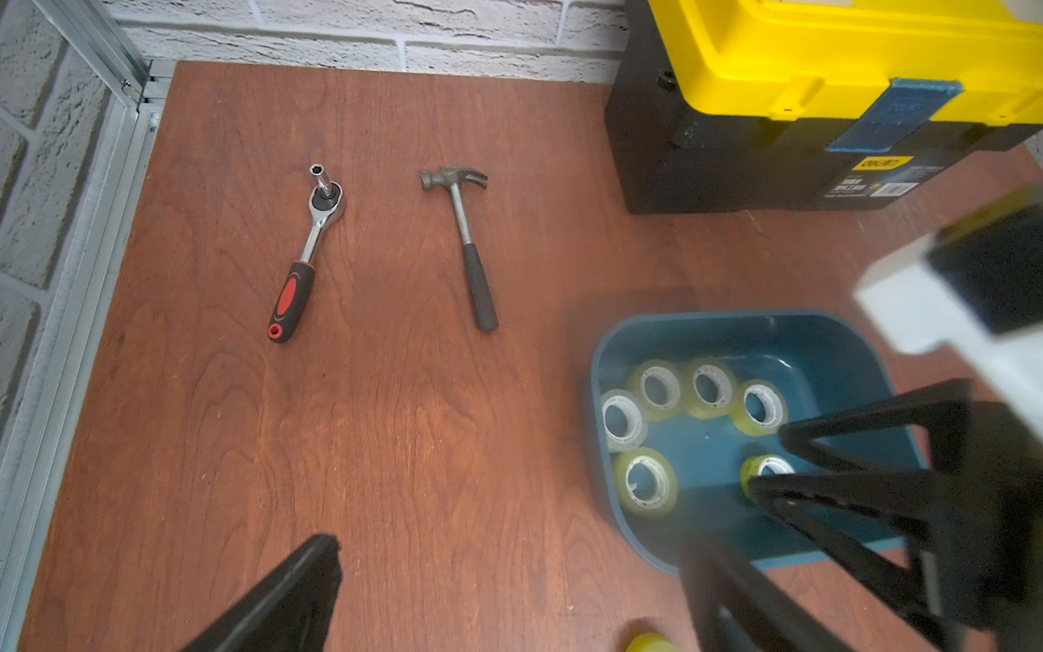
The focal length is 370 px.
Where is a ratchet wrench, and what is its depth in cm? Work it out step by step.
Location: (327, 195)
Opposite edges: (286, 340), (328, 179)
Apparent span = √((328 - 286)² + (340 - 179)²) = 166 px
Physical span ≈ 14.4 cm
Distance = focal length × physical span / apparent span = 370 × 14.4 / 166 = 32.1 cm
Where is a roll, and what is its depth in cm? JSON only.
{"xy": [657, 501], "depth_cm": 28.8}
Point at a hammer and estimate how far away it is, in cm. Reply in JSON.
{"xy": [447, 177], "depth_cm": 36.9}
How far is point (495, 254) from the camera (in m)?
0.361
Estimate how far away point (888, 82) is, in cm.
25.8
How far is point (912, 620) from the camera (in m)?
0.141
